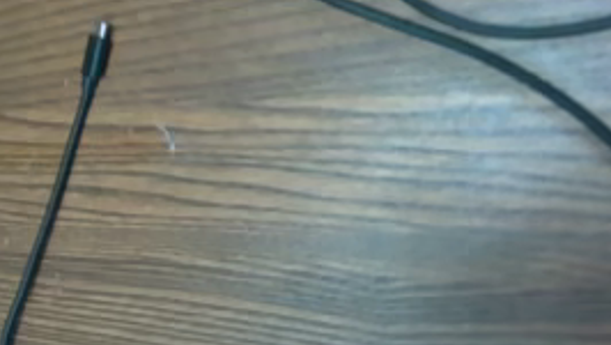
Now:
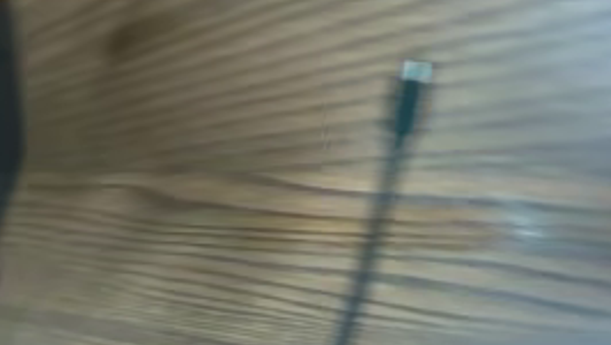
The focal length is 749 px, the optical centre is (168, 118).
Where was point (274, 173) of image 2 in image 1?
[4, 110]
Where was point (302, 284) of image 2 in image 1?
[17, 197]
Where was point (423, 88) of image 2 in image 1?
[110, 44]
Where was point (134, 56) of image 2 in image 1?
out of view
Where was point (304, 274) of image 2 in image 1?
[20, 190]
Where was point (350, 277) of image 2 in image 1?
[52, 189]
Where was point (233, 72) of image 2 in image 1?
out of view
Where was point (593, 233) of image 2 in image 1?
[209, 148]
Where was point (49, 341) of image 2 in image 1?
out of view
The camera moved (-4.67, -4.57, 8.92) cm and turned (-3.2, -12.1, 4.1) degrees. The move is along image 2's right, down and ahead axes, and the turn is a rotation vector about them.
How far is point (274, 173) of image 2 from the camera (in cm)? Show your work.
In image 1: (4, 110)
Lens distortion: small
Without the rotation = (4, 110) rotated by (3.2, 12.1, -4.1) degrees = (163, 75)
Parallax in x = 163 − 274 = -111 px
Pixels from centre = 163 − 168 = -5 px
Depth = (focal length × move right − pixels from centre × move ahead) ÷ parallax = (749 × (-4.67) − (-5) × 8.92) ÷ (-111) = (-3497.83 − (-44.6)) ÷ (-111) = -3453.23 ÷ (-111) = 31.1 cm
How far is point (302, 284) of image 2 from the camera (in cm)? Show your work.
In image 1: (17, 197)
Lens distortion: small
Without the rotation = (17, 197) rotated by (3.2, 12.1, -4.1) degrees = (182, 158)
Parallax in y = 158 − 284 = -126 px
Pixels from centre = 158 − 118 = 40 px
Depth = (focal length × move down − pixels from centre × move ahead) ÷ parallax = (749 × (-4.57) − 40 × 8.92) ÷ (-126) = (-3422.93 − 356.8) ÷ (-126) = -3779.73 ÷ (-126) = 30.0 cm
